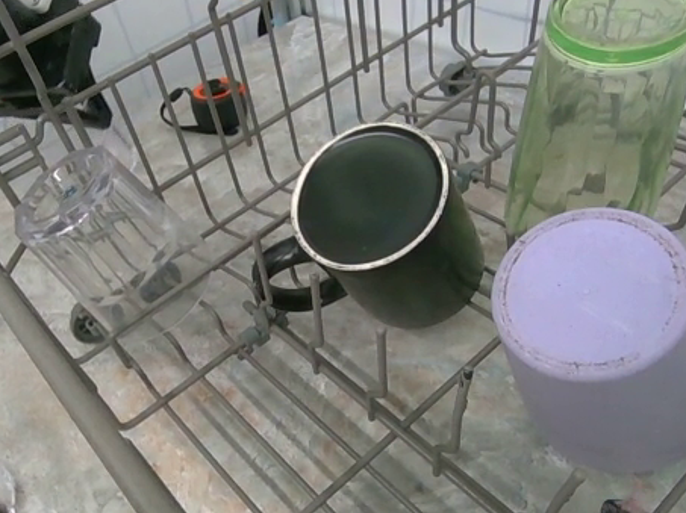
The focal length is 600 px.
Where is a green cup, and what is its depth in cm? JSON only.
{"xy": [595, 93], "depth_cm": 25.9}
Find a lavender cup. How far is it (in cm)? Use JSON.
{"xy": [601, 335], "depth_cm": 18.4}
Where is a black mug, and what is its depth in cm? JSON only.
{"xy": [382, 230], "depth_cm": 28.0}
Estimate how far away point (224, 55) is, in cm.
40.9
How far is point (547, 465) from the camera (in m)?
0.312
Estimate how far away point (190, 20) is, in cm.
72.6
